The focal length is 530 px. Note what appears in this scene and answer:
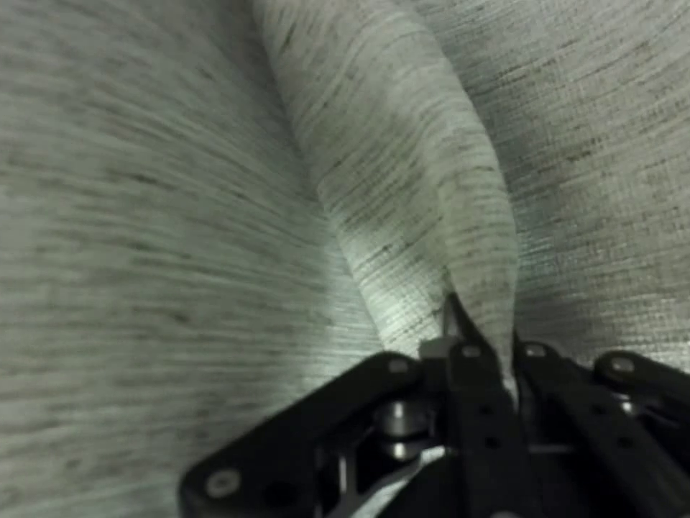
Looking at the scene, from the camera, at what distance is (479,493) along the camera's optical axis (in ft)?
0.24

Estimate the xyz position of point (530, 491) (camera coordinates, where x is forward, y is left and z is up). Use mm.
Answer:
(74, -26, -33)

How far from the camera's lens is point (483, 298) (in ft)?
0.47

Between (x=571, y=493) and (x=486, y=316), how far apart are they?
0.06 meters

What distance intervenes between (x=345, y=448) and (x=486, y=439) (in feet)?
0.10

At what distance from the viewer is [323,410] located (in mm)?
104

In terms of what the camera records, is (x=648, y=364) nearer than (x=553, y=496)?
No

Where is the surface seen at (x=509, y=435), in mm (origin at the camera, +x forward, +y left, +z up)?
(89, -28, -30)

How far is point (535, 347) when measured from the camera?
0.12m

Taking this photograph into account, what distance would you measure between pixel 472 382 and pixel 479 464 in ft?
0.09

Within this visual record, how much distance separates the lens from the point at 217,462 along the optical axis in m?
0.09

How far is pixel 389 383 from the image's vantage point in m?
0.11

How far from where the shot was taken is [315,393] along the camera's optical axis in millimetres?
111

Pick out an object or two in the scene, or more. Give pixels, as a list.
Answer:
- curtain (406, 166)

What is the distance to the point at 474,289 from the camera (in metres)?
0.14
